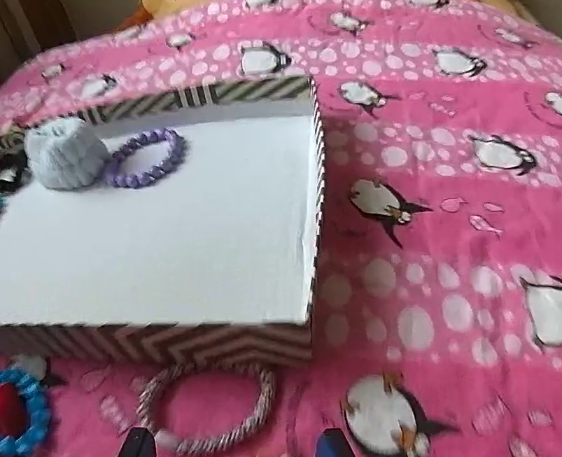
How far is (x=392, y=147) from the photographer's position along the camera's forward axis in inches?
11.99

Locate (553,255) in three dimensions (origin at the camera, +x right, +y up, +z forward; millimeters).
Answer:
(165, -6, 224)

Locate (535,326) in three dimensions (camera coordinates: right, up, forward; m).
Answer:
(0.133, -0.042, 0.192)

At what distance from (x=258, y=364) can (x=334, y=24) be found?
15.59 inches

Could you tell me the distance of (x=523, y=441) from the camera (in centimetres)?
15.1

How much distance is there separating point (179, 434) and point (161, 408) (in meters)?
0.017

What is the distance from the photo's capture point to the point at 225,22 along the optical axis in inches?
19.04

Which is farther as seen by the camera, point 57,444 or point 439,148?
point 439,148

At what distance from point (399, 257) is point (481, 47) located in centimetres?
30.6

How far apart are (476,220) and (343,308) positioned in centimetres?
10.8

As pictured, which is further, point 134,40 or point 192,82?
point 134,40

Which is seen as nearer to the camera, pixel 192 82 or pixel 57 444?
pixel 57 444

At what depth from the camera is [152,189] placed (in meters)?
0.297

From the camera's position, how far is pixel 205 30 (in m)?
0.481

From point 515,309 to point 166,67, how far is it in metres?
0.405

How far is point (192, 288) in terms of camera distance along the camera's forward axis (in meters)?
0.228

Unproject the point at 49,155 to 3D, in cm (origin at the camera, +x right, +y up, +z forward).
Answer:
(-17.0, 6.4, 29.1)

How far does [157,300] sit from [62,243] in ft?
0.327

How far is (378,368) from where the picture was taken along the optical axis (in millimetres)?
185

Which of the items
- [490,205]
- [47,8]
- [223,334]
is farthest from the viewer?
[47,8]

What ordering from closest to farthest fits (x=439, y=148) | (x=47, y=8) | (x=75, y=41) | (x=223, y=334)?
1. (x=223, y=334)
2. (x=439, y=148)
3. (x=47, y=8)
4. (x=75, y=41)

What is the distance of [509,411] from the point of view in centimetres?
16.2

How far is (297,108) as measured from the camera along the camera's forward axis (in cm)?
33.6
